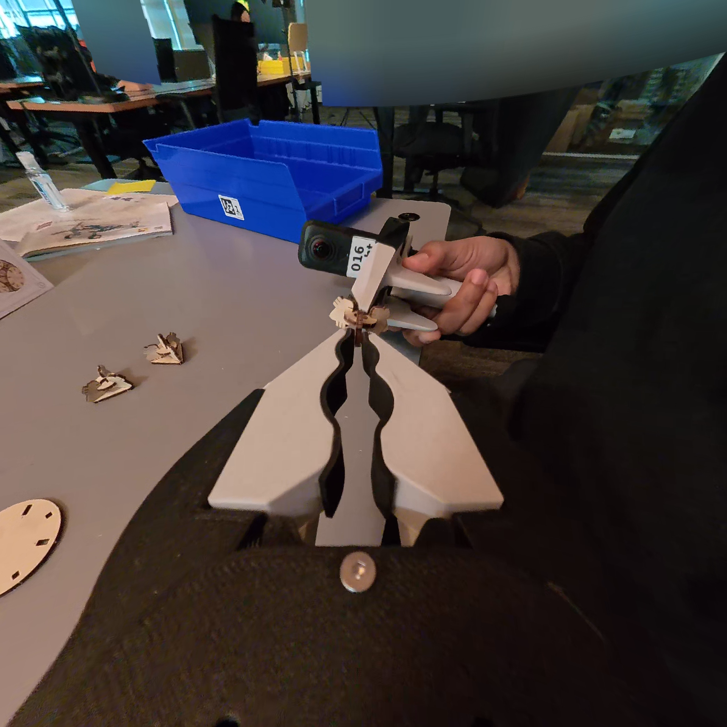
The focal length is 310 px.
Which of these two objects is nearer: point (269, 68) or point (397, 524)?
point (397, 524)

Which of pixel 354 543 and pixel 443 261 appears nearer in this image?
pixel 354 543

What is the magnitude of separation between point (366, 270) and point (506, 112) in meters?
2.028

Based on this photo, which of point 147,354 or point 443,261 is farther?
point 147,354

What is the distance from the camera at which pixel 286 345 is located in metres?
0.291

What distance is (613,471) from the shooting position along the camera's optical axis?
0.180 metres

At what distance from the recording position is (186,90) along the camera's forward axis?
1.916 m

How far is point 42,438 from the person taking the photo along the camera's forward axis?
227 mm

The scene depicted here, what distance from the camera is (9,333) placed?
31.0cm

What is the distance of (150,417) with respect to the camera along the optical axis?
0.237 m

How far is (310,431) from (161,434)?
0.664 ft

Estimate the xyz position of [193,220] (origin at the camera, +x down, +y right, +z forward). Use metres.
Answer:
(-0.237, -0.282, 0.505)

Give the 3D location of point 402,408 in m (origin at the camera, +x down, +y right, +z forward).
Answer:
(0.013, 0.012, 0.090)

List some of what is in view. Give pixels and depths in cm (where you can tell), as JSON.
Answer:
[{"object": "grey table", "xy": [197, 299], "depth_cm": 34.7}, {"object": "clear bottle", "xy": [43, 184]}, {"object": "blue bin", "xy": [267, 173], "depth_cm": 36.9}, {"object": "round slotted plywood disc", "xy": [27, 545], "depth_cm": 17.5}, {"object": "open booklet", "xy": [86, 224], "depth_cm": 48.2}]

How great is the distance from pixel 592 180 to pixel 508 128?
184.3 cm

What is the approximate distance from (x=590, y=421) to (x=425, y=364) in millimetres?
799

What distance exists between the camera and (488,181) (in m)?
1.727

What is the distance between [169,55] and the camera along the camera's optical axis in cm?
359.5
